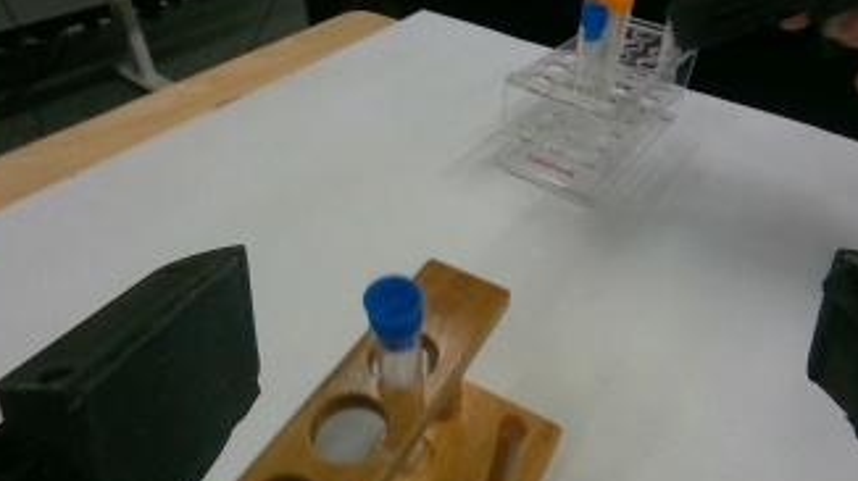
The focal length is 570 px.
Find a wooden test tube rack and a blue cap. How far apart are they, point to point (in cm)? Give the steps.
Wooden test tube rack: pixel (461, 437), depth: about 24.5 cm
Blue cap: pixel (390, 298), depth: about 16.1 cm
Difference across the image: about 6.9 cm
Depth difference = 24.5 - 16.1 = 8.4 cm
Straight-line distance = sqrt(difference across the image^2 + depth difference^2) = sqrt(6.9^2 + 8.4^2) = 10.9 cm
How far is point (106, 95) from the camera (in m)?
1.63
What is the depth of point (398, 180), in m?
0.40
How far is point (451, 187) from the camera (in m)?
0.40
